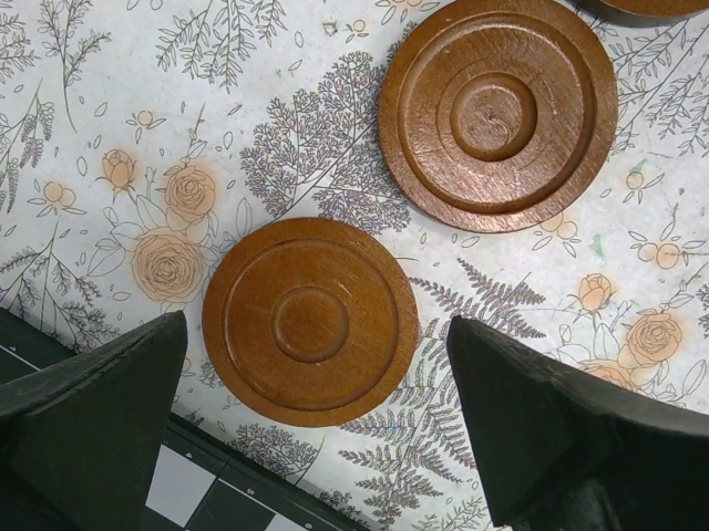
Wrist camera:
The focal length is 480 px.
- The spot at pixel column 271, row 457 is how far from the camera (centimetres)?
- about 26.2 centimetres
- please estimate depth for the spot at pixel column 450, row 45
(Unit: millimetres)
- about 222 millimetres
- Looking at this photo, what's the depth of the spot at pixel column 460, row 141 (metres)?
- about 0.232 metres
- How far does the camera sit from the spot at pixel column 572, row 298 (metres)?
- about 0.249 metres
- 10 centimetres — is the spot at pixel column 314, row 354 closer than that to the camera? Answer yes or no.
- no
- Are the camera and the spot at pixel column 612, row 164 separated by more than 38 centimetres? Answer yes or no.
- no
